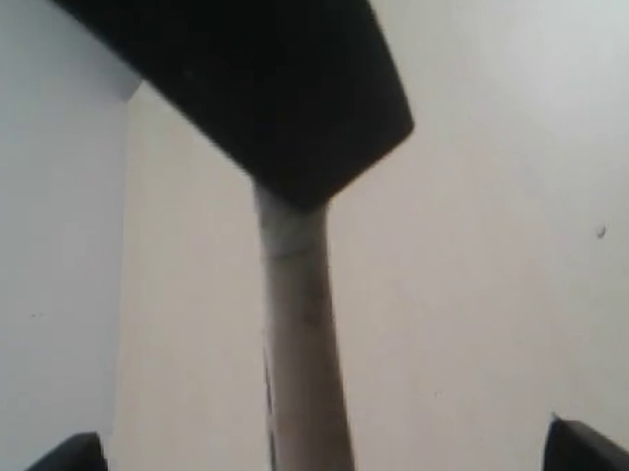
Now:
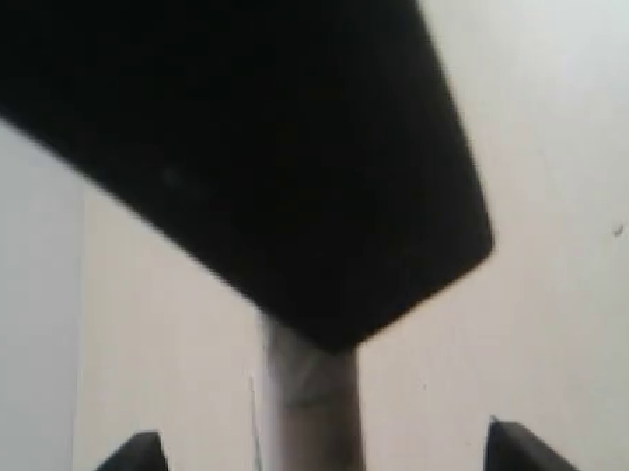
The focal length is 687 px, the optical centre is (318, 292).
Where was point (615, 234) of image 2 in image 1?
[599, 236]
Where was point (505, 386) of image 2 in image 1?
[508, 383]
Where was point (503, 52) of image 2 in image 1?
[491, 90]
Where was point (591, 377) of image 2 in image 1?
[585, 366]
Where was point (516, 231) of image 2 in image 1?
[510, 243]
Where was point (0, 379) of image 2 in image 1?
[43, 427]
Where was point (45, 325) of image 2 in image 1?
[84, 377]
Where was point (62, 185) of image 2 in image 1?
[100, 249]
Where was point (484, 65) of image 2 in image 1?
[475, 102]
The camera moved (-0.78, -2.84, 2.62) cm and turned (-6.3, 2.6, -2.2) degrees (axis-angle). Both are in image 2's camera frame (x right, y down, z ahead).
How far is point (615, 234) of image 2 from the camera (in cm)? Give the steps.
Match in image 1: (599, 236)
Lens distortion: small
Without the rotation = (599, 236) rotated by (6.3, -2.6, 2.2) degrees = (570, 171)
Parallax in y = 171 − 234 = -63 px
Pixels from centre = 171 − 292 = -121 px
Depth = (focal length × move down − pixels from centre × move ahead) ÷ parallax = (687 × (-2.84) − (-121) × 2.62) ÷ (-63) = (-1951.08 − (-317.02)) ÷ (-63) = -1634.06 ÷ (-63) = 25.9 cm
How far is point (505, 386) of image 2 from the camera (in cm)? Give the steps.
Match in image 1: (508, 383)
Lens distortion: small
Without the rotation = (508, 383) rotated by (6.3, -2.6, 2.2) degrees = (471, 313)
Parallax in y = 313 − 386 = -73 px
Pixels from centre = 313 − 292 = 21 px
Depth = (focal length × move down − pixels from centre × move ahead) ÷ parallax = (687 × (-2.84) − 21 × 2.62) ÷ (-73) = (-1951.08 − 55.02) ÷ (-73) = -2006.1 ÷ (-73) = 27.5 cm
